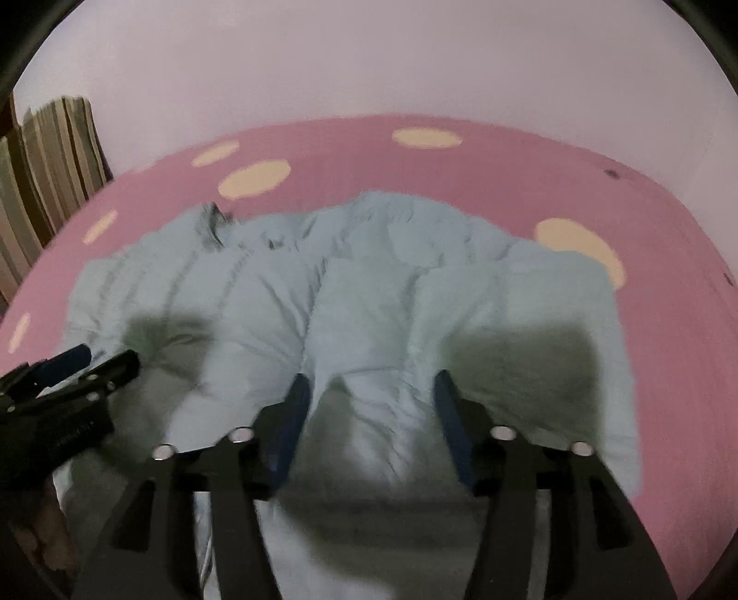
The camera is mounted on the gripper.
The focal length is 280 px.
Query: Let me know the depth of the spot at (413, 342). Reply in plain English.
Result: I'd say 0.130 m.
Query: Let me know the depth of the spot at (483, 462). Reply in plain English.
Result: I'd say 0.065 m.
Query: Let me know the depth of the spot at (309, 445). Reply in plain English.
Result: I'd say 0.103 m.
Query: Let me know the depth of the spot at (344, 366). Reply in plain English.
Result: I'd say 0.124 m.
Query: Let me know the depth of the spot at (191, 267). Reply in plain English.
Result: I'd say 0.170 m.
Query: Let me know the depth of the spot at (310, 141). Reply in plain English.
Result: I'd say 0.400 m.
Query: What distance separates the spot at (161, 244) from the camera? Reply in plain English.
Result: It's 0.194 m away.
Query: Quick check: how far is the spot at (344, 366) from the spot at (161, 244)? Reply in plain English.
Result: Best guess: 0.204 m.
